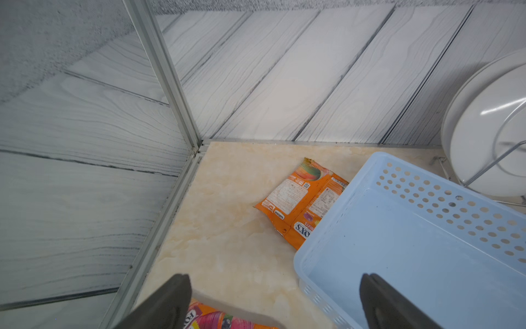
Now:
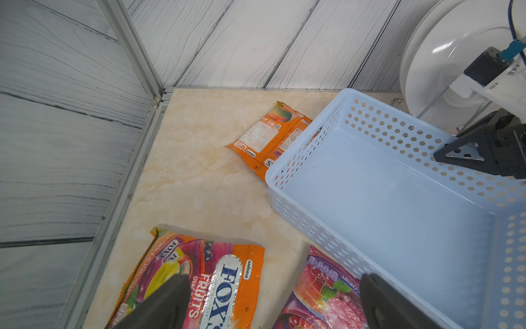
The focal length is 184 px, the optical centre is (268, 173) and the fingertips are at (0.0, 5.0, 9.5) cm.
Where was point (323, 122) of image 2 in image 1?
[356, 189]
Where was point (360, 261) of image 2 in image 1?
out of view
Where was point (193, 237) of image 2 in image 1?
[212, 307]
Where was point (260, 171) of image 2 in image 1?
[288, 235]
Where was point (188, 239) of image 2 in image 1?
[206, 311]
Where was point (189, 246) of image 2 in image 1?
[206, 321]
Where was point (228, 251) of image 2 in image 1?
out of view
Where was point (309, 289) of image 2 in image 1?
out of view
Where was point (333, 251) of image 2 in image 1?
out of view
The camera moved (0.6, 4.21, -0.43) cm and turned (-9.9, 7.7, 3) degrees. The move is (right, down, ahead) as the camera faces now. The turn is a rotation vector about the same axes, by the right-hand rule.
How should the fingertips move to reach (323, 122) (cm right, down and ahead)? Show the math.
In image 1: (356, 189)
Lens distortion: small, but non-square pixels can throw off triangulation
Depth ~ 30.8 cm
Right of the camera ~ 9.2 cm
Down from the camera ~ -7.9 cm
From the fingertips = (right, down, depth) - fingertips = (9.2, -7.9, 30.8) - (0.0, 5.0, 9.5) = (9.2, -12.9, 21.3) cm
Would the fingertips close on that exact spot? no
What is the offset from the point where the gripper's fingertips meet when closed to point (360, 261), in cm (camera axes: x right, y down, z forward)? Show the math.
In image 1: out of view, so can't triangulate
Depth ~ 21.0 cm
Right of the camera ~ 10.4 cm
Down from the camera ~ 9.3 cm
From the fingertips = (right, down, depth) - fingertips = (10.4, 9.3, 21.0) - (0.0, 5.0, 9.5) = (10.4, 4.3, 11.5) cm
Would the fingertips close on that exact spot? no
